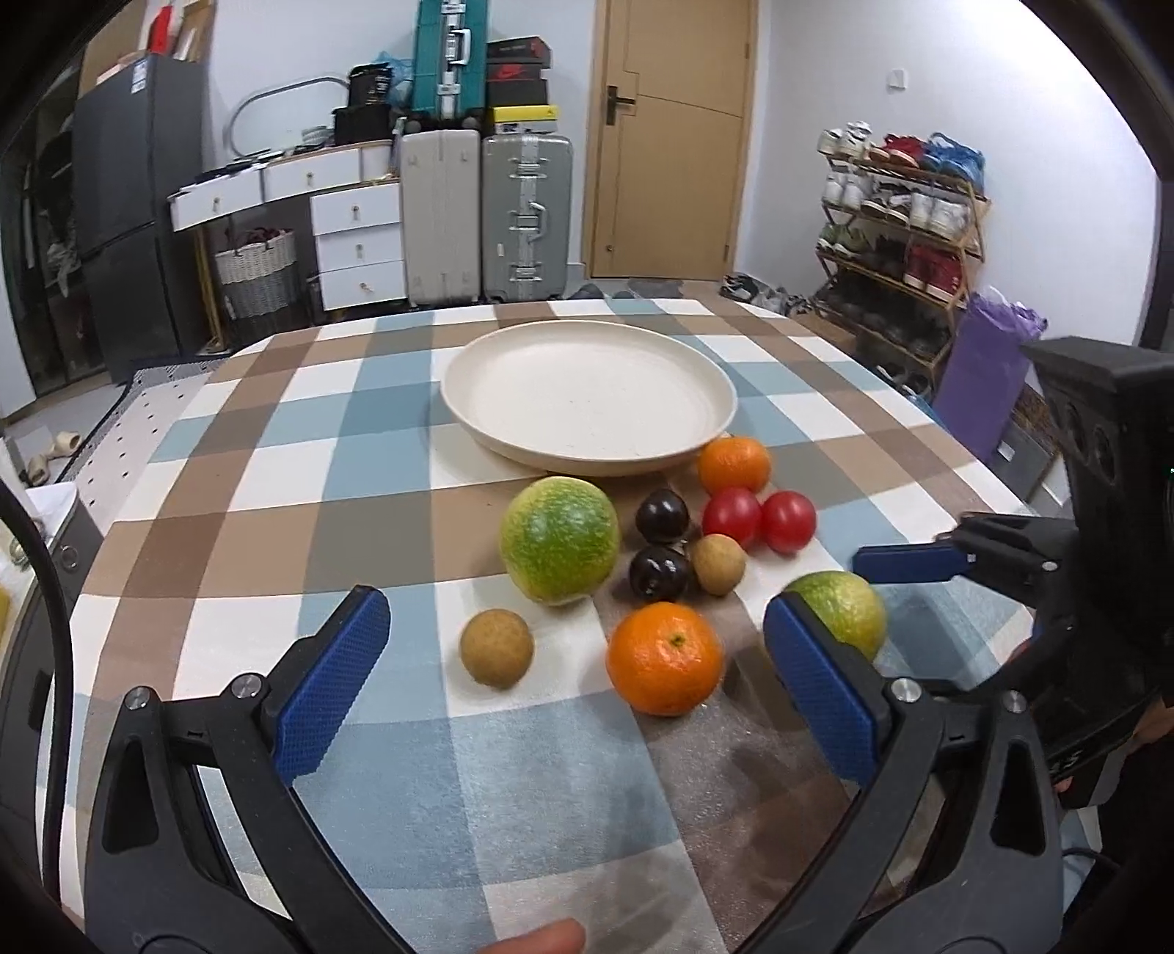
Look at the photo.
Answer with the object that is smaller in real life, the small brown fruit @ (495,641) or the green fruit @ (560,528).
small brown fruit
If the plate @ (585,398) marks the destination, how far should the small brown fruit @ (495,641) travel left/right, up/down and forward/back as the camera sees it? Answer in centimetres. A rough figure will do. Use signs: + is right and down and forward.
[4, -11, 18]
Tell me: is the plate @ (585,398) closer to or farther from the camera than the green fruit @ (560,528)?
farther
